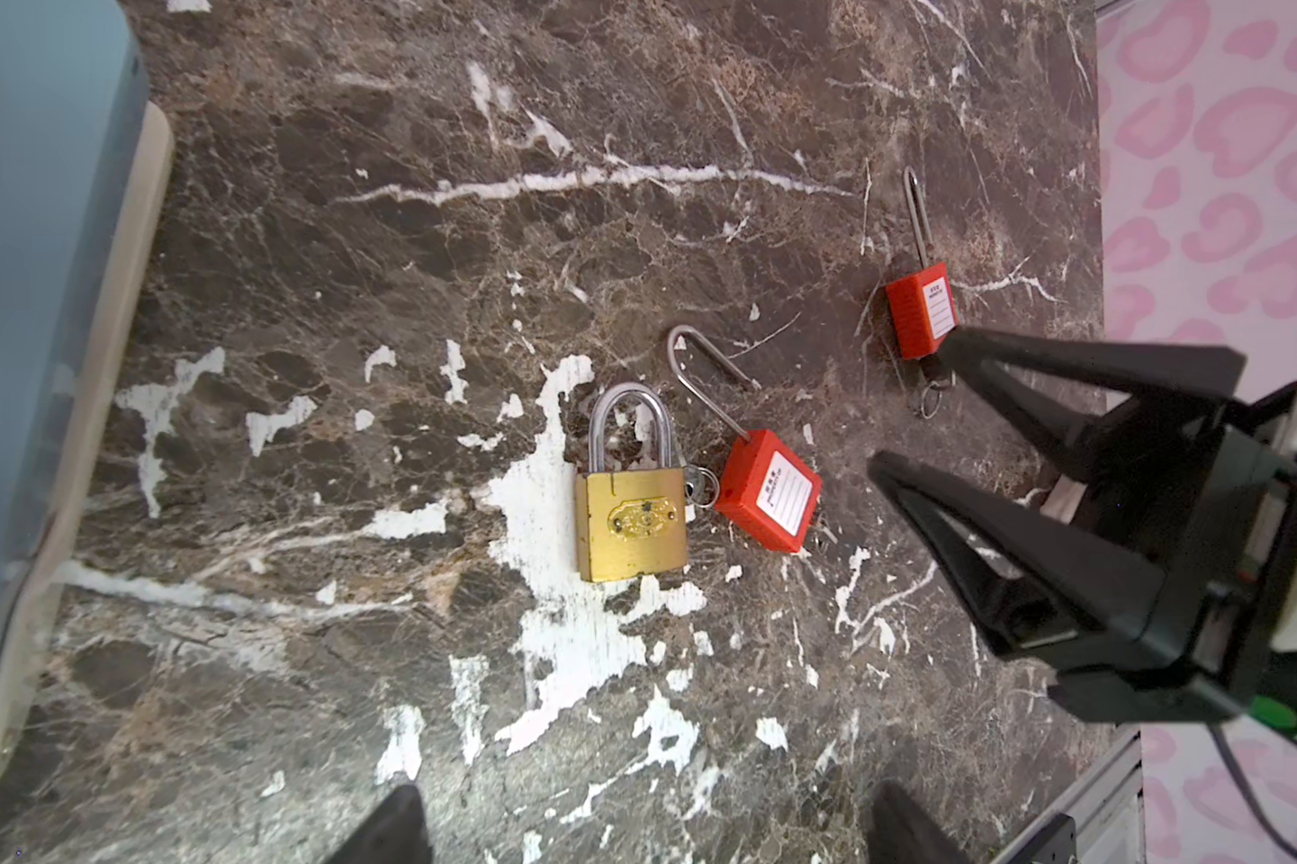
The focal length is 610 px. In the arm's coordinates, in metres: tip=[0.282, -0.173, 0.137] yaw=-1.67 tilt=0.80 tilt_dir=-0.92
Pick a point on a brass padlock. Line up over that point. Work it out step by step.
Brass padlock: pixel (630, 526)
Spot straight below the gripper: (394, 657)
Gap right in the picture: about 0.082 m
Gap up in the picture: about 0.038 m
Picture right, in the arm's axes = (cos(yaw), sin(yaw)) = (cos(-1.67), sin(-1.67)) = (-0.099, -0.995)
Picture up, in the arm's axes = (-sin(yaw), cos(yaw)) = (0.995, -0.099)
Move = gap right * picture right + gap up * picture up = 0.082 * (-0.099, -0.995) + 0.038 * (0.995, -0.099) = (0.030, -0.085) m
Goal = tip + move = (0.282, -0.173) + (0.030, -0.085) = (0.312, -0.258) m
Length of the move = sqrt(0.030^2 + (-0.085)^2) = 0.090 m
Already lined up (within 0.02 m)? 0.090 >= 0.02, so no
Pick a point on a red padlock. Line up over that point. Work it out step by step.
Red padlock: pixel (770, 491)
Spot straight below the gripper: (394, 657)
Gap right in the picture: about 0.157 m
Gap up in the picture: about 0.052 m
Picture right, in the arm's axes = (cos(yaw), sin(yaw)) = (cos(-1.67), sin(-1.67)) = (-0.099, -0.995)
Picture up, in the arm's axes = (-sin(yaw), cos(yaw)) = (0.995, -0.099)
Move = gap right * picture right + gap up * picture up = 0.157 * (-0.099, -0.995) + 0.052 * (0.995, -0.099) = (0.036, -0.161) m
Goal = tip + move = (0.282, -0.173) + (0.036, -0.161) = (0.318, -0.334) m
Length of the move = sqrt(0.036^2 + (-0.161)^2) = 0.165 m
Already lined up (within 0.02 m)? 0.165 >= 0.02, so no
